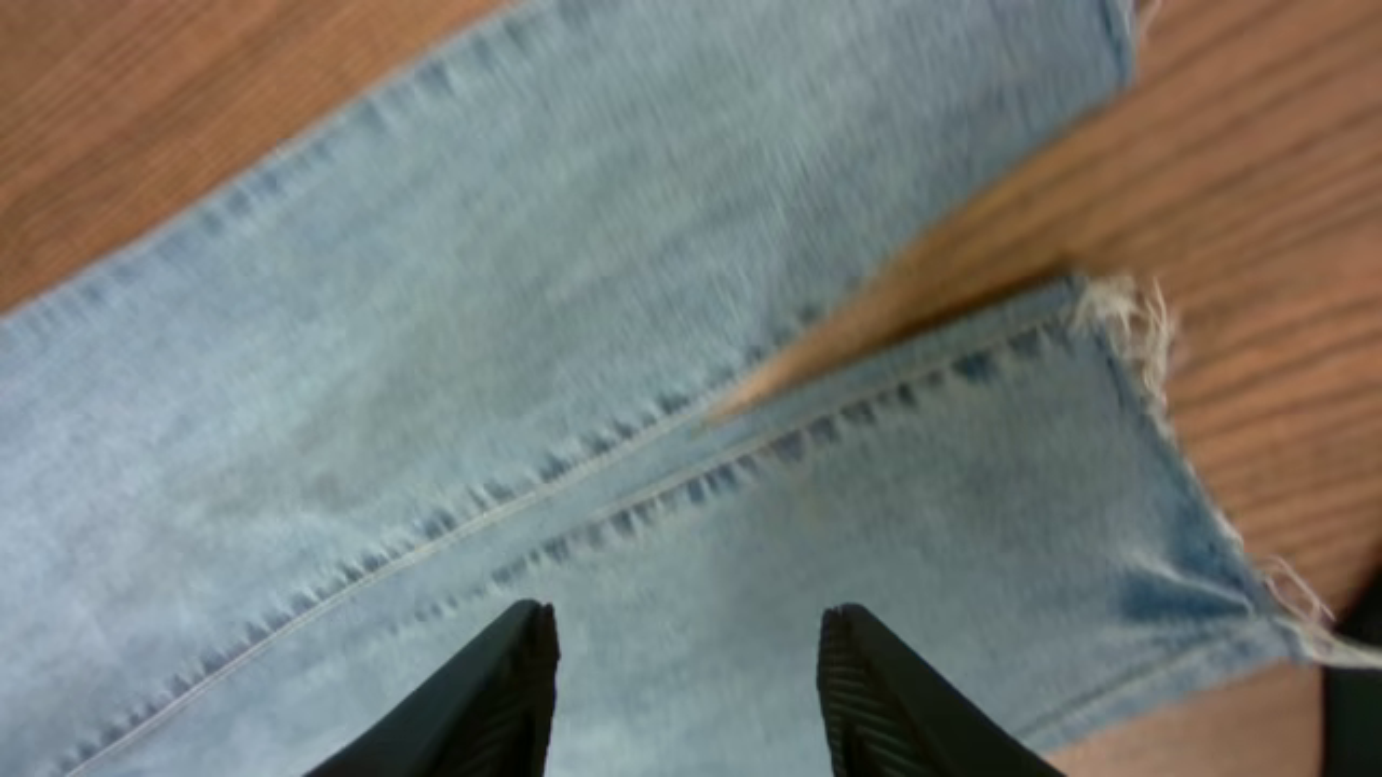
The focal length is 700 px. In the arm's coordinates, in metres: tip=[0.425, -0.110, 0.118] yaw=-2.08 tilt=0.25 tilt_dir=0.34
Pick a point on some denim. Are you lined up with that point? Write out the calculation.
Denim: pixel (357, 434)
Going straight down, the gripper lands at: (763, 393)
Offset right in the picture ≈ -0.144 m
Offset up in the picture ≈ -0.024 m
Picture right, in the arm's axes = (cos(yaw), sin(yaw)) = (cos(-2.08), sin(-2.08)) = (-0.487, -0.873)
Picture up, in the arm's axes = (-sin(yaw), cos(yaw)) = (0.873, -0.487)
Move = offset right * picture right + offset up * picture up = -0.144 * (-0.487, -0.873) + (-0.024) * (0.873, -0.487) = (0.049, 0.137) m
New position = tip + move = (0.425, -0.110) + (0.049, 0.137) = (0.474, 0.027) m
Length of the move = sqrt(0.049^2 + 0.137^2) = 0.145 m
Lined up (within 0.02 m)? 0.145 >= 0.02, so no
